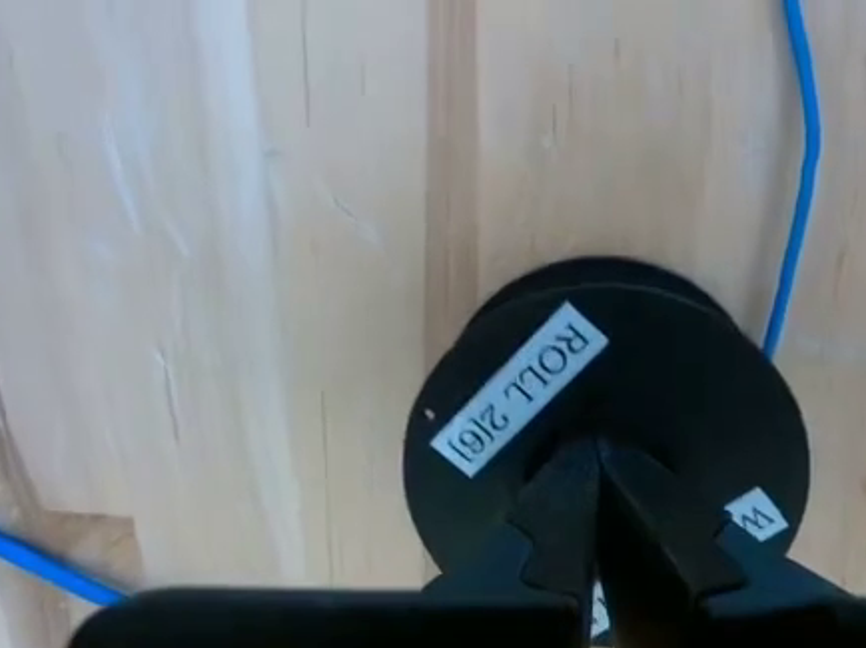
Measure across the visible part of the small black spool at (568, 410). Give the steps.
Real span ≈ 6.4 cm
Edges: (409, 419), (793, 398)
Span in the image = √((793 - 409)² + (419 - 398)²) = 385 px
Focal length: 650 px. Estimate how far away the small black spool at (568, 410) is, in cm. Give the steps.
Distance from the camera = focal length · real span / span in the image = 650 · 6.4 / 385 = 10.8 cm
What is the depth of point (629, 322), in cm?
10.2
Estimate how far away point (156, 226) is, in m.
0.136
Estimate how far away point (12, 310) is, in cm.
14.4
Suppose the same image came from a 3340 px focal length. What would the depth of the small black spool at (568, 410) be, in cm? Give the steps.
Distance from the camera = focal length · real span / span in the image = 3340 · 6.4 / 385 = 55.5 cm
